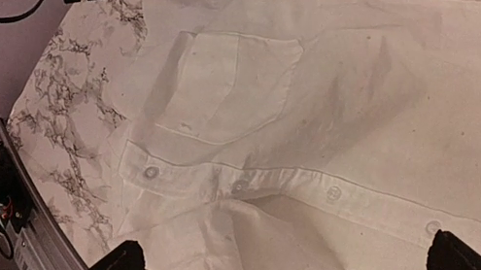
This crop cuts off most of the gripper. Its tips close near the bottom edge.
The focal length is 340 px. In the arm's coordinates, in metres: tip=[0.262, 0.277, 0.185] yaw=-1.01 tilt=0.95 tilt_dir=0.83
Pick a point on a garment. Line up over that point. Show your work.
Garment: at (315, 126)
Going straight down, the gripper lands at: (360, 246)
Offset right in the picture ≈ -0.020 m
Offset up in the picture ≈ 0.088 m
Picture right, in the arm's axes = (cos(yaw), sin(yaw)) = (cos(-1.01), sin(-1.01)) = (0.532, -0.847)
Picture up, in the arm's axes = (-sin(yaw), cos(yaw)) = (0.847, 0.532)
Move = offset right · picture right + offset up · picture up = -0.020 · (0.532, -0.847) + 0.088 · (0.847, 0.532) = (0.064, 0.064) m
Target = tip + move = (0.262, 0.277) + (0.064, 0.064) = (0.326, 0.341) m
Distance to move = √(0.064² + 0.064²) = 0.091 m
Lined up before moving (within 0.02 m)? 0.091 ≥ 0.02, so no
